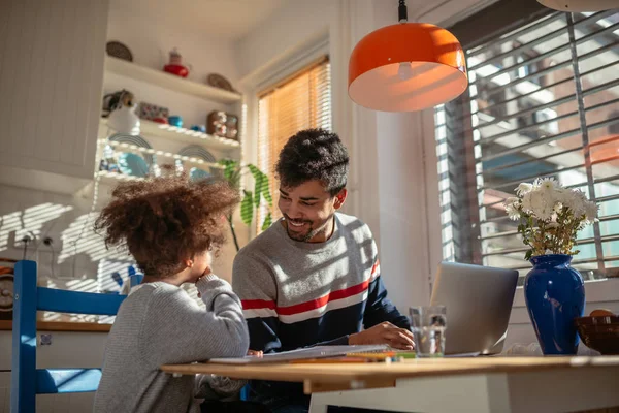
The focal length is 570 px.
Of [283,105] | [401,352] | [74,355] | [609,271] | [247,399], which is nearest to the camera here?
[401,352]

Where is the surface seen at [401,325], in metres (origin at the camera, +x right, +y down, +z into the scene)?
(0.30, 0.39, 1.87)

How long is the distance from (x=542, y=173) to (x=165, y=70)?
8.16 feet

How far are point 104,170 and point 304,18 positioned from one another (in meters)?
1.49

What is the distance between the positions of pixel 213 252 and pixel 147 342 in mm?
296

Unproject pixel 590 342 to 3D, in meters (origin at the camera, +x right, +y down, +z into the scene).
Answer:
(0.63, 0.30, 1.27)

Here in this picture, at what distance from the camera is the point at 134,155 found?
139 inches

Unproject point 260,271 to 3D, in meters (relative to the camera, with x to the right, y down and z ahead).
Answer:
(-0.14, 0.19, 1.67)

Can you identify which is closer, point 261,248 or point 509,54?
point 261,248

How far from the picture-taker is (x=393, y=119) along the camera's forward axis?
275cm

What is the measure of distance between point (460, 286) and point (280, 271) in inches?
22.6

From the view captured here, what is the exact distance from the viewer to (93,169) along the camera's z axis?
9.77ft

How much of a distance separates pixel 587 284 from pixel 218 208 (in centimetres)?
145

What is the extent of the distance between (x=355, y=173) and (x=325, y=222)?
101 cm

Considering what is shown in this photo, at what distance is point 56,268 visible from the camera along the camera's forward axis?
3.13 meters

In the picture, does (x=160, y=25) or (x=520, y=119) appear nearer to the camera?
(x=520, y=119)

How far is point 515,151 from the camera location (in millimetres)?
2379

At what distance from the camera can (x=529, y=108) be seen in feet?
7.67

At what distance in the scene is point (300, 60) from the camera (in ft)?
11.8

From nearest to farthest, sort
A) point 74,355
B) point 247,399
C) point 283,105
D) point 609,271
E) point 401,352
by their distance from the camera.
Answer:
point 401,352 → point 247,399 → point 609,271 → point 74,355 → point 283,105

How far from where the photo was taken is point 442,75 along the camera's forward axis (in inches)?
65.2

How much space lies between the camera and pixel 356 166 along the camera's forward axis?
2.80 meters

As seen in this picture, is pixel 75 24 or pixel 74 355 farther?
pixel 75 24
